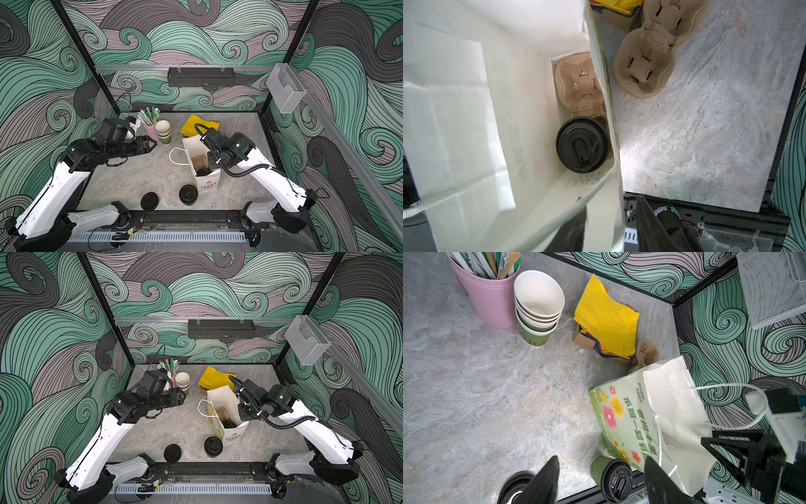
Query: Is it a move to the right to line the TCP up with the spare brown carrier seen at [645, 72]? True or false?
Result: True.
Query: The spare brown carrier seen at [645, 72]: how far in front of the fingers, along the direction the hand points? Report lengths in centimetres.
Result: 26.0 centimeters.
